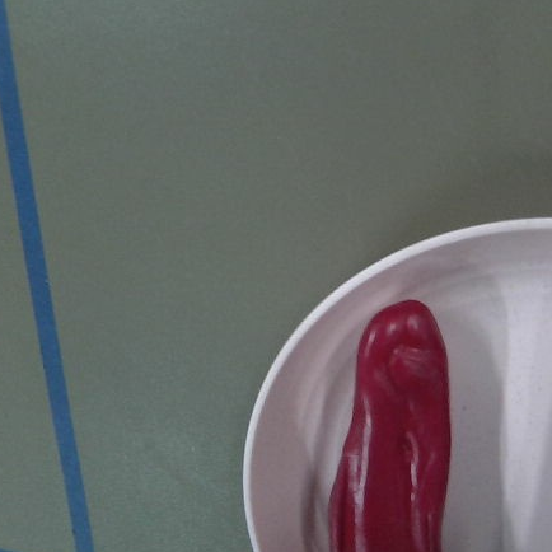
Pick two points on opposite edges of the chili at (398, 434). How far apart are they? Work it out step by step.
Actual size ~ 3.3 cm
Endpoints: (348, 430), (450, 439)
Size in the image = sqrt((450 - 348)**2 + (439 - 430)**2) = 102 px
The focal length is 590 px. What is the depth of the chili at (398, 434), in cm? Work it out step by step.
Depth = focal length * actual size / size in the image = 590 * 3.3 / 102 = 19.1 cm
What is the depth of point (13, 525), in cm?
28.9
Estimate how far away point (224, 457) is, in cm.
24.5
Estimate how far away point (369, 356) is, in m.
0.188
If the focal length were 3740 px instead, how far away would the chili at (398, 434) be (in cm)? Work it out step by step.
Depth = focal length * actual size / size in the image = 3740 * 3.3 / 102 = 121.0 cm
